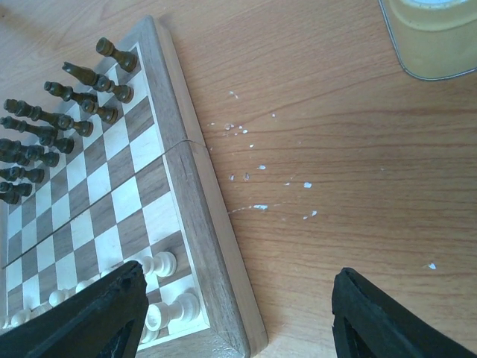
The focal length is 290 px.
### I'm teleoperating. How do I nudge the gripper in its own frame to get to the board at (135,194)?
Left by 83 mm; down by 43 mm; forward by 123 mm

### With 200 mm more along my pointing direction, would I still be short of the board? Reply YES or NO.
NO

